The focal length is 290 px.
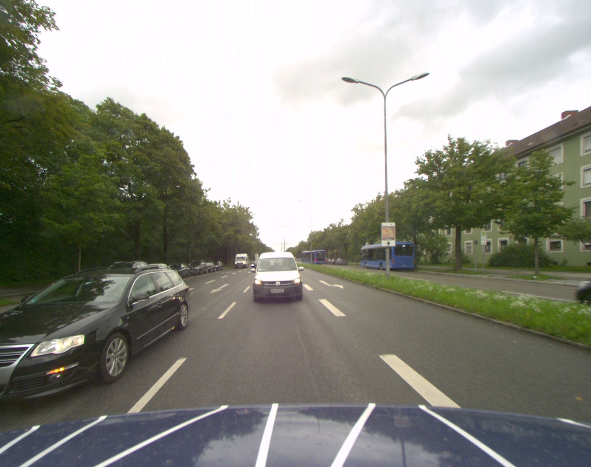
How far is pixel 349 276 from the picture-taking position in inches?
740

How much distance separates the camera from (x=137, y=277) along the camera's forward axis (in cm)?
504

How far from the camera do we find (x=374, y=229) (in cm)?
4155

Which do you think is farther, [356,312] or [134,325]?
[356,312]

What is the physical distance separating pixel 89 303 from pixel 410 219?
29521mm

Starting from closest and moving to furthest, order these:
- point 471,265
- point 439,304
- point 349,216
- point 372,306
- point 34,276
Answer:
point 439,304 < point 372,306 < point 34,276 < point 471,265 < point 349,216

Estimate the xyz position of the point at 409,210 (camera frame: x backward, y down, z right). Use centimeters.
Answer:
(-3039, -223, 1157)

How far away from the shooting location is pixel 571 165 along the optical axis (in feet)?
97.2

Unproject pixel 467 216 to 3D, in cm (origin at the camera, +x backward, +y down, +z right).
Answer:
(-2363, -120, 1343)

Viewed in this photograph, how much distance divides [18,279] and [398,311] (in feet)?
75.7

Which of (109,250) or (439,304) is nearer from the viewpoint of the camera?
(439,304)

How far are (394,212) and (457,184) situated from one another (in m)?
9.26

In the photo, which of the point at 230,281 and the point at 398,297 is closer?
the point at 398,297

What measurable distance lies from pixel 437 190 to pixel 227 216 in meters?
34.2

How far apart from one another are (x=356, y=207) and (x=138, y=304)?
50.3 metres

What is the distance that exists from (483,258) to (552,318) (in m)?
40.4

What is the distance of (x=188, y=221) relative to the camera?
22.5 meters

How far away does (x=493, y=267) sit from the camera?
30.7 m

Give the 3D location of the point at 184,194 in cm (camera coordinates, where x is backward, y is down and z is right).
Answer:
(-2264, -305, -884)

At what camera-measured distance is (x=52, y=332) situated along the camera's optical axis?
3.11m

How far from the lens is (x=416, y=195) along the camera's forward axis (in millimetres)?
29939

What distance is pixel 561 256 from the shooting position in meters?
29.9

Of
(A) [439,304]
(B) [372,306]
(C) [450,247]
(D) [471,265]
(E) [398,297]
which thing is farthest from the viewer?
(C) [450,247]
